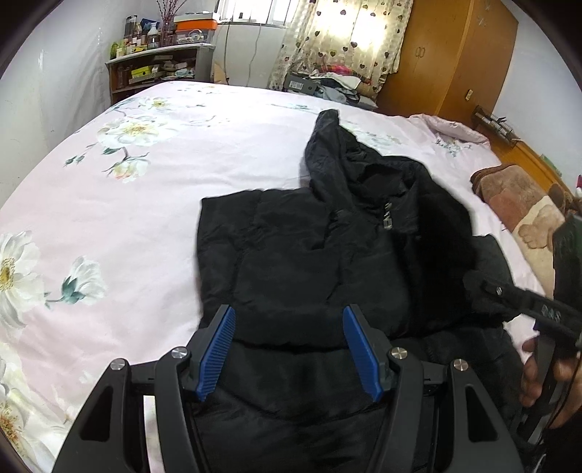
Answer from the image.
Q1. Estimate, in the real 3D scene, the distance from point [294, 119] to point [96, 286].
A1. roughly 0.634 m

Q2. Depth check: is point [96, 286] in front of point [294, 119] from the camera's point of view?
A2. Yes.

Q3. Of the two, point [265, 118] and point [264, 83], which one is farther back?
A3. Point [264, 83] is the farther one.

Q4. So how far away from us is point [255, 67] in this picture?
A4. Somewhere near 1.365 m.

